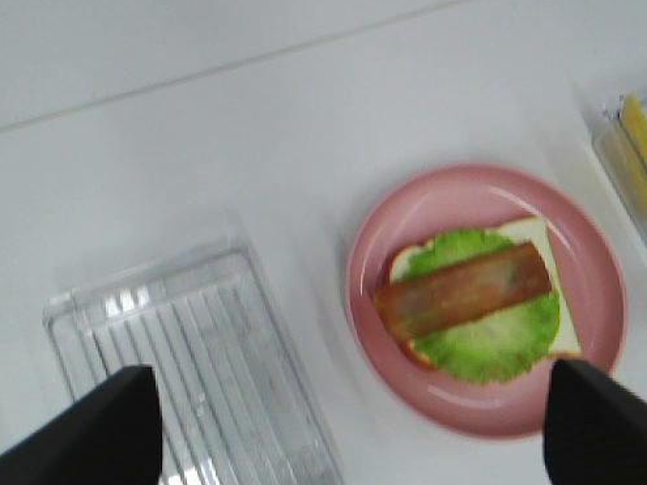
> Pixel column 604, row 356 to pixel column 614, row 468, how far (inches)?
Approximately 16.0in.
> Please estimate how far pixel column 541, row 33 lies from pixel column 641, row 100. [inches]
Roughly 4.1in.
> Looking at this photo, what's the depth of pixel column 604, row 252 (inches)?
I'd estimate 18.7in.
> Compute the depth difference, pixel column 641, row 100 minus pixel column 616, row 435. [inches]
Around 18.1in deeper.
